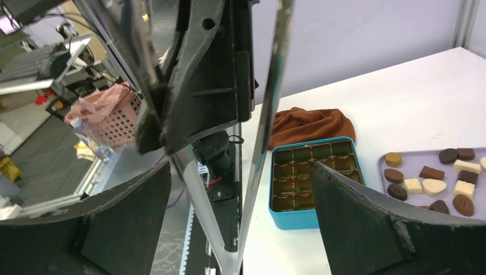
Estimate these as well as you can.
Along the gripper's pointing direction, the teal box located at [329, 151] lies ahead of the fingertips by 24.3 cm.
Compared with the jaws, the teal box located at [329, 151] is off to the right.
